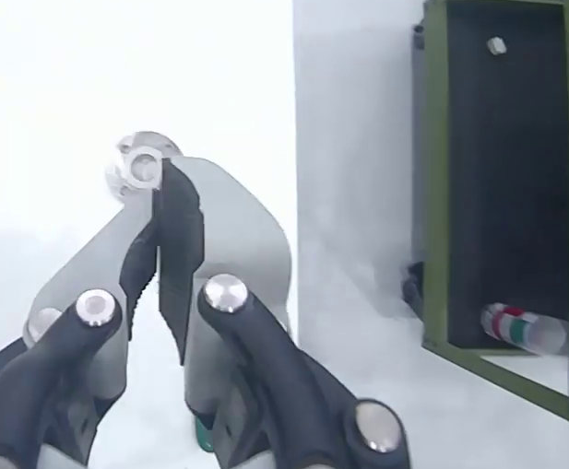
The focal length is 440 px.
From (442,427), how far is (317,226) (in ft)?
1.599

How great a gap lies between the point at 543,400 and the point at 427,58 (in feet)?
2.012

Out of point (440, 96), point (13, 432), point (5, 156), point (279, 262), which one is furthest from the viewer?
point (440, 96)

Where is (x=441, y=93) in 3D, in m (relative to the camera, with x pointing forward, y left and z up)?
(0.888, -0.285, 0.264)

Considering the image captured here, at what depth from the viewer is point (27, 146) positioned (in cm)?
28.2

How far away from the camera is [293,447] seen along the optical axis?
0.067 metres

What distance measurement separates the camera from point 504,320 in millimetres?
876

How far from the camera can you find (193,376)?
90 mm

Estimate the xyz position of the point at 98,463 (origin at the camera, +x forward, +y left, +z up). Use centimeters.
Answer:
(30.4, 13.1, -16.5)

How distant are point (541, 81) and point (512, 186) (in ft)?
0.710

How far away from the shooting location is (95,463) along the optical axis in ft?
0.995

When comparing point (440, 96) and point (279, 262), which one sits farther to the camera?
point (440, 96)

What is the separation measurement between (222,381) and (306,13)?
0.997 meters

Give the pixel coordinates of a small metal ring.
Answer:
[139, 168]

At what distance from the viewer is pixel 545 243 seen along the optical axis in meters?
0.943

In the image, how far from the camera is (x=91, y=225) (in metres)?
0.296

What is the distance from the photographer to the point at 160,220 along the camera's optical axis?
11.5cm

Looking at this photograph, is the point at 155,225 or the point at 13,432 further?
the point at 155,225
